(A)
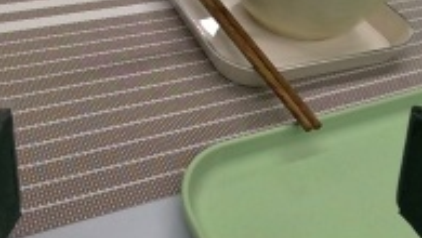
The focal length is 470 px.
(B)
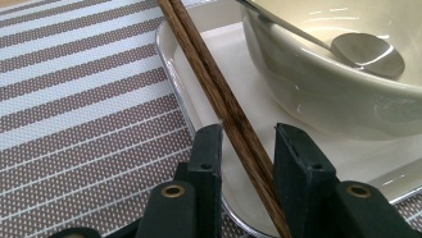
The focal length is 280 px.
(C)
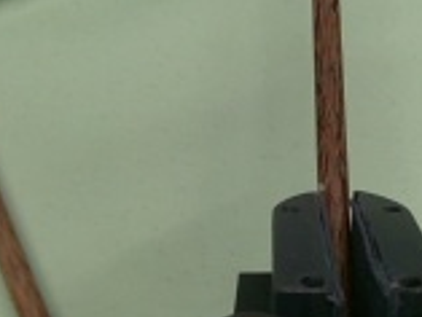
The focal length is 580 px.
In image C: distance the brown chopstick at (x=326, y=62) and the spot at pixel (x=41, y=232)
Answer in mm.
about 82 mm
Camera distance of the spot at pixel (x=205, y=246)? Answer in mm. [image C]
about 147 mm
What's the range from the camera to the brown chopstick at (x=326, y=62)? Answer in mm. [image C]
about 128 mm
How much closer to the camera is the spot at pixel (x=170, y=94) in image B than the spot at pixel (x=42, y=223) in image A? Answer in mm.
35 mm
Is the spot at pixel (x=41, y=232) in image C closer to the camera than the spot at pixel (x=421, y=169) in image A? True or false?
false
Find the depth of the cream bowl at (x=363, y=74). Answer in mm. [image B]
about 80 mm
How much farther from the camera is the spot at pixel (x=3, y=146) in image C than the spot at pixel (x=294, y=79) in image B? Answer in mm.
67 mm
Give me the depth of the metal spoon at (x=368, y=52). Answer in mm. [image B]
about 153 mm
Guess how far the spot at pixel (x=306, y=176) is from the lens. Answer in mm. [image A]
about 241 mm
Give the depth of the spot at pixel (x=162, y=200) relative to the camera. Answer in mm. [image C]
about 155 mm
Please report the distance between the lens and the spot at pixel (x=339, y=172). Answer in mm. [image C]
about 109 mm
